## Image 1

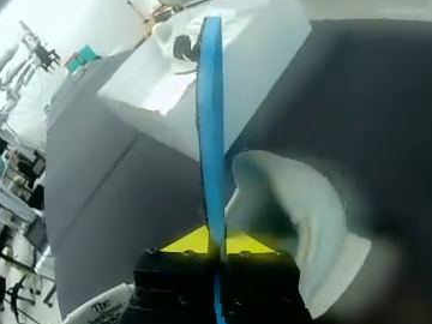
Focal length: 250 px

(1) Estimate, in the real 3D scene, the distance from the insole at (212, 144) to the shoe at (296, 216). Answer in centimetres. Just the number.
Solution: 6.2
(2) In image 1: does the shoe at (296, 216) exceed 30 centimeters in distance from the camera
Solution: Nope.
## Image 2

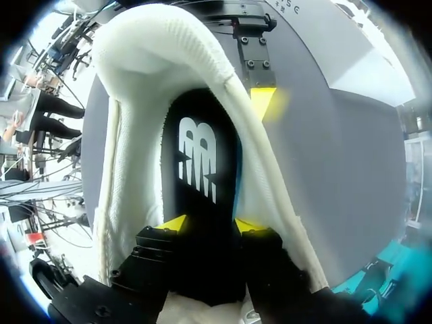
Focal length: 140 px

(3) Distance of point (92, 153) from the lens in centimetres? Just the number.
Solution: 16.0
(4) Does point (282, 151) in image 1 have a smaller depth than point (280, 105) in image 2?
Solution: Nope.
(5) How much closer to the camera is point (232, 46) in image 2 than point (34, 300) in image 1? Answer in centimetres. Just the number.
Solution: 177.7
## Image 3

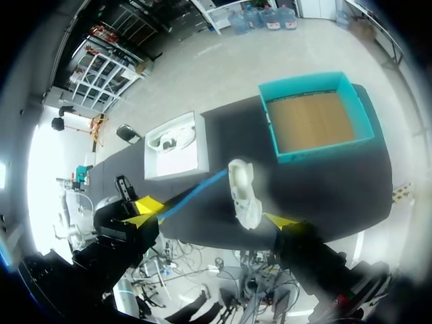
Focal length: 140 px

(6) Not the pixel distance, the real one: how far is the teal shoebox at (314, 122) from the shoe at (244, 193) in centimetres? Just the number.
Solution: 42.4
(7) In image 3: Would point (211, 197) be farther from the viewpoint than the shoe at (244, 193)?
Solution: Yep.
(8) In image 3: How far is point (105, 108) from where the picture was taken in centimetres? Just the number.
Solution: 356.9
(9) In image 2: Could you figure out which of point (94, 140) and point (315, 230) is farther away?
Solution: point (94, 140)
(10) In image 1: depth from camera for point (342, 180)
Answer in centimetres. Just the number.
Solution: 21.2
